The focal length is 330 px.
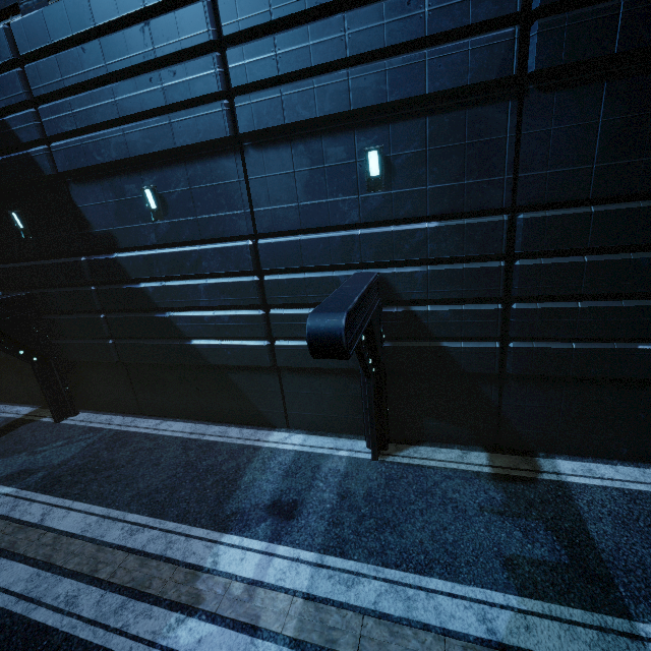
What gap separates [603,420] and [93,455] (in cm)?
1420

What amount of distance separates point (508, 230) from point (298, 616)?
815 cm

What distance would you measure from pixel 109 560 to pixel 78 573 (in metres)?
0.56

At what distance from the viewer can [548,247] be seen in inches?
260

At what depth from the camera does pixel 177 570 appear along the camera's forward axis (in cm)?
642

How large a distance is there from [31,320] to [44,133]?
6.10 metres

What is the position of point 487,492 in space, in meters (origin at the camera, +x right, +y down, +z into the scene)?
(3.67, 3.79, 7.37)

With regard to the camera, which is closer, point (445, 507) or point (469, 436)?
point (445, 507)

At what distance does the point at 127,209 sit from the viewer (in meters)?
9.42

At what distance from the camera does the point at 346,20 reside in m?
6.34

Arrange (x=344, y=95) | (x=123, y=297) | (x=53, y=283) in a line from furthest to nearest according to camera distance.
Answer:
(x=53, y=283) → (x=123, y=297) → (x=344, y=95)

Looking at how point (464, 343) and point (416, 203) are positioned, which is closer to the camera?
point (416, 203)

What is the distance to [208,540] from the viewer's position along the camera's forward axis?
6.98 m

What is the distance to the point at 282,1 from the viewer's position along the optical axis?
6.53 meters

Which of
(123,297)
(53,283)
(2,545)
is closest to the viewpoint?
(2,545)

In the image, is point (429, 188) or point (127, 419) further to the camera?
point (127, 419)

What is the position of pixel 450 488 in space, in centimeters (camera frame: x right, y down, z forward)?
(291, 381, 759)

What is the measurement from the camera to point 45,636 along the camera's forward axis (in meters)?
5.59

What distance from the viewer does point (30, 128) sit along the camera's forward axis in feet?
30.2

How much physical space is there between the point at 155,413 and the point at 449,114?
12737 millimetres

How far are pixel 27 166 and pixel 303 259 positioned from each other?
8.97m

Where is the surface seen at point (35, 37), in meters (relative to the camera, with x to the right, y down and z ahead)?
(-7.38, -7.33, 8.27)

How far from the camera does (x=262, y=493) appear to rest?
8.04 meters
